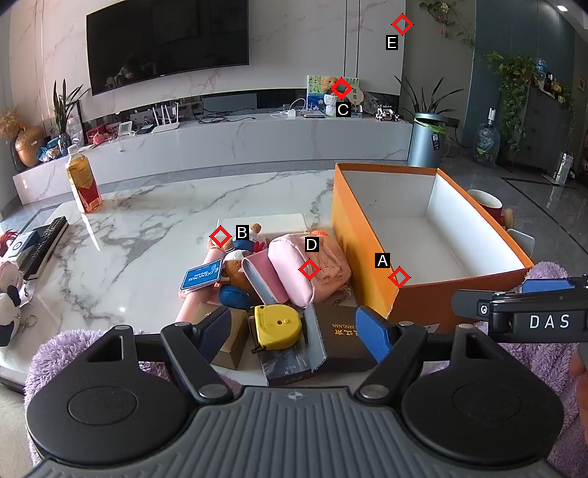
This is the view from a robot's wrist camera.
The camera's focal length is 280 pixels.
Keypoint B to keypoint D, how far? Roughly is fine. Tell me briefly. 186 millimeters or so.
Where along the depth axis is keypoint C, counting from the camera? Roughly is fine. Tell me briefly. Keypoint C sits about 1714 millimeters away.
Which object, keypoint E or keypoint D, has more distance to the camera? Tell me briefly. keypoint E
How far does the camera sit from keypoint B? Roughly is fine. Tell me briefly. The depth is 425 millimeters.
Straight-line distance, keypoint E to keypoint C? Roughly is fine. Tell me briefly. approx 766 millimeters
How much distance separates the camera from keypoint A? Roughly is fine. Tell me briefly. 392 millimeters from the camera.
